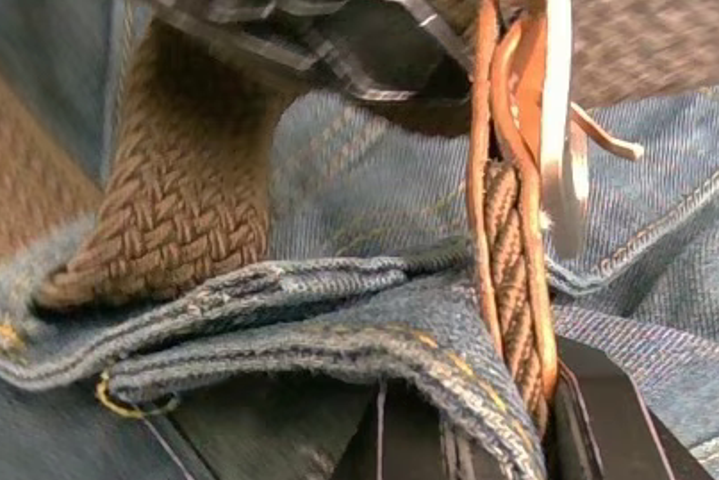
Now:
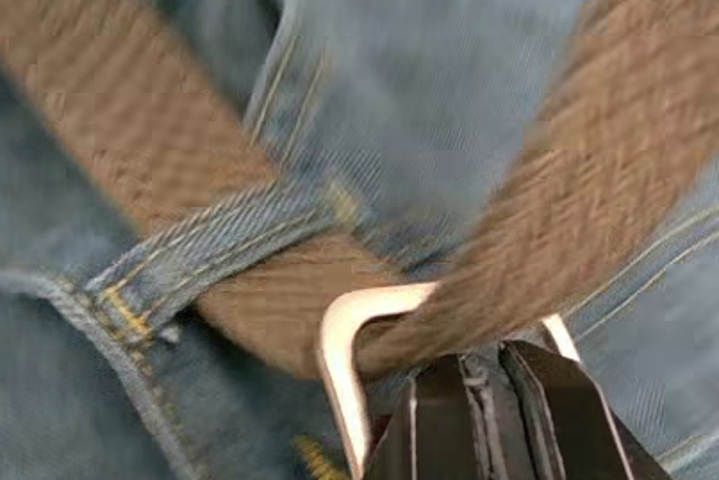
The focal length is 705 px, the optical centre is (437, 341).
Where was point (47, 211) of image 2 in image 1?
out of view
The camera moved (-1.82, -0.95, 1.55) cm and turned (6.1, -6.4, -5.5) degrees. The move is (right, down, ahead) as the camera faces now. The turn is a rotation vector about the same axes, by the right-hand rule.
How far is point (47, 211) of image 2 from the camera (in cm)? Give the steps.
Same point in image 1: out of view, so can't triangulate
Depth by eye ≈ 13.4 cm
